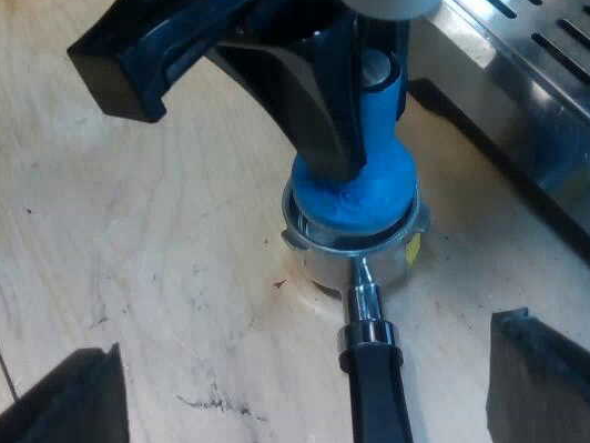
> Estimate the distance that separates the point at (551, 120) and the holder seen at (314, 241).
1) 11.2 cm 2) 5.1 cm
1
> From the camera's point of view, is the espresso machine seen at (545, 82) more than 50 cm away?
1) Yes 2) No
2
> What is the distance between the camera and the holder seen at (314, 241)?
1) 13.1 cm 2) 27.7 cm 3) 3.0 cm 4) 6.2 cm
2
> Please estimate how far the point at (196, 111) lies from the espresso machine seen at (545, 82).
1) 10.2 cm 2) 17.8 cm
2
